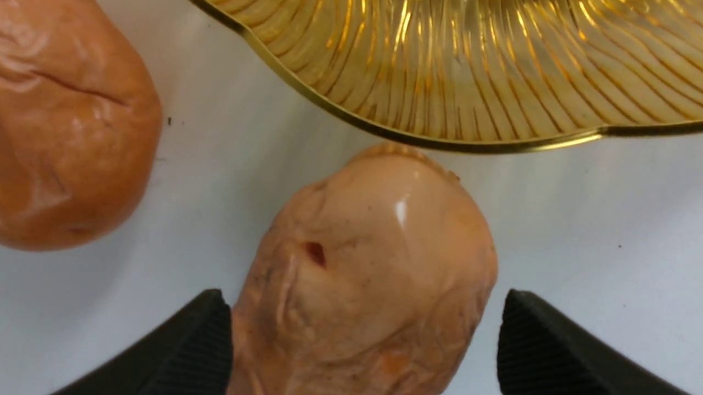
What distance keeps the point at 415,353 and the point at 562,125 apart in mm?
69

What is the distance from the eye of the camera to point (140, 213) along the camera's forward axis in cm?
19.1

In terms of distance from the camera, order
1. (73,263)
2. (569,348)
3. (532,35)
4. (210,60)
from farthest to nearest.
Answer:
(73,263) → (210,60) → (532,35) → (569,348)

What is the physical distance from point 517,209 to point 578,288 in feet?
0.11

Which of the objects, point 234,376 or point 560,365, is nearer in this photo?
point 560,365

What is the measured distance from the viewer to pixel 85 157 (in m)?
0.13

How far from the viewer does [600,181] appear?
16.0 cm

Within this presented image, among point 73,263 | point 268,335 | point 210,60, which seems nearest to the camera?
point 268,335

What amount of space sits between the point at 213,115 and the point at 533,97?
109 mm

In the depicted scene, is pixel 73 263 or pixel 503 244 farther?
pixel 73 263

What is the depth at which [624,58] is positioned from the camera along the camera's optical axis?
14.1cm

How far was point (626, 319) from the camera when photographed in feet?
0.55

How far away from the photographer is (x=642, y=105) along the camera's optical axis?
12.8 cm

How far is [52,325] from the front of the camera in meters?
0.21

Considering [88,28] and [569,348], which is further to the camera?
[88,28]

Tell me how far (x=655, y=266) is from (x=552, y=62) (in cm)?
7.5

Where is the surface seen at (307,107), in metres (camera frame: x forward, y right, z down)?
(0.173, -0.016, -0.034)

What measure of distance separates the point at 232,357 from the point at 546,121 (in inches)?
3.94

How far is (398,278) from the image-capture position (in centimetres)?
11.2

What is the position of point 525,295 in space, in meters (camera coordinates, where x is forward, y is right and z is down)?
(0.112, 0.038, 0.021)

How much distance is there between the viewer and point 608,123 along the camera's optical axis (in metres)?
0.13

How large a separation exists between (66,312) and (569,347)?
0.20 metres

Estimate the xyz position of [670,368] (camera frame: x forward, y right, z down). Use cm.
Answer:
(16.7, 10.6, 5.5)
